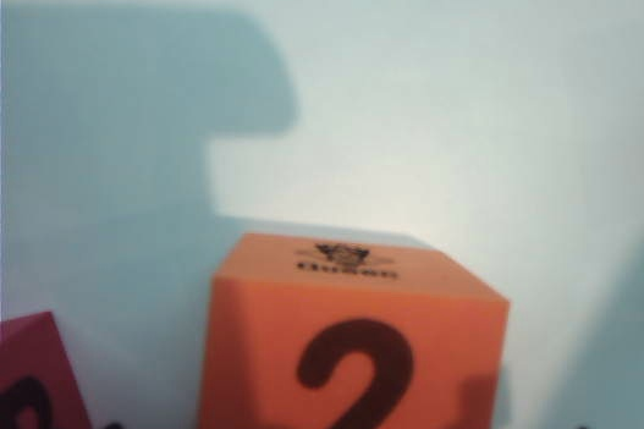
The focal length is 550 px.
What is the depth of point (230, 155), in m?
0.135
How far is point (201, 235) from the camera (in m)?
0.136
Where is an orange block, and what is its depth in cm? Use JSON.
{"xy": [351, 367], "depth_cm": 9.5}
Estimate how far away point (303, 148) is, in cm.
13.8
